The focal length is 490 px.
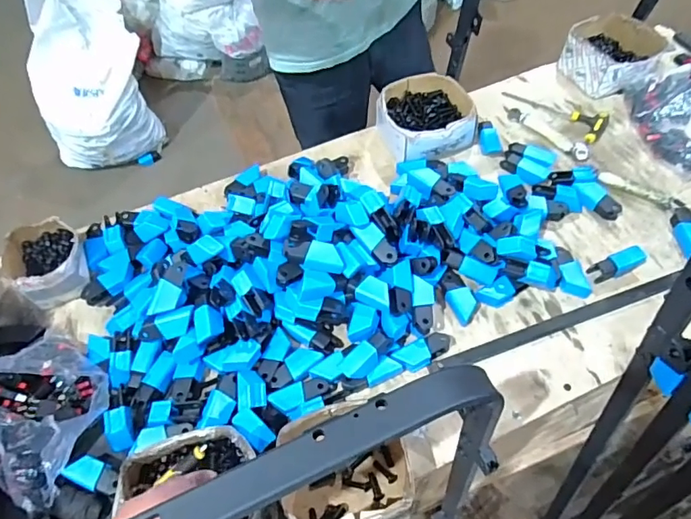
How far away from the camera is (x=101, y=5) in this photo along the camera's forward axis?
6.163 feet

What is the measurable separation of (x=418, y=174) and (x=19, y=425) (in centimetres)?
67.7

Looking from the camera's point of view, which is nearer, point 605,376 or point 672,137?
point 605,376

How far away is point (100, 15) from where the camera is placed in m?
1.877

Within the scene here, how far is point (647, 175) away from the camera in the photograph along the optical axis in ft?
2.966

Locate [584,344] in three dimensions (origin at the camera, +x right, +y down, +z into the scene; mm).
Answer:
(344, 123, 712)

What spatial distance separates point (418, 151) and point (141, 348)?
21.96 inches

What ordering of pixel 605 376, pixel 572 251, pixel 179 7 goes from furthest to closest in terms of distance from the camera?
pixel 179 7 → pixel 572 251 → pixel 605 376

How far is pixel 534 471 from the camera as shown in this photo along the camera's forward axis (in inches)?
49.78

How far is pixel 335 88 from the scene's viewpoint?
3.946 ft

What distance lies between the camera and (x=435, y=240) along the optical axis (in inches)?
29.33

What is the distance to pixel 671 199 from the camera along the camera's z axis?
84.4 cm

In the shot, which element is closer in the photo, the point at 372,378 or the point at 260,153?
the point at 372,378

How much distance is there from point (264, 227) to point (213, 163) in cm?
158.0

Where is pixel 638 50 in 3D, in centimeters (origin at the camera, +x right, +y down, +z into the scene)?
(62.9, -44.9, 106.2)

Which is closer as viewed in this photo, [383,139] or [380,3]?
[383,139]

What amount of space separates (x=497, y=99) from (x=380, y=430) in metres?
0.873

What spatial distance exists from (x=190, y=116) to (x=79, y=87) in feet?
1.529

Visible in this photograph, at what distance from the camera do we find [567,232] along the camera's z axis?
832 mm

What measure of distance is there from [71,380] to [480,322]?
59.8 cm

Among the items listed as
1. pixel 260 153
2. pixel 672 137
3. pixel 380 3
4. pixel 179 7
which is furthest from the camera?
pixel 179 7

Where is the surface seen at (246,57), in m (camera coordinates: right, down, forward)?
(-0.459, -0.935, 2.291)

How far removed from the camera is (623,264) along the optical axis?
29.49 inches
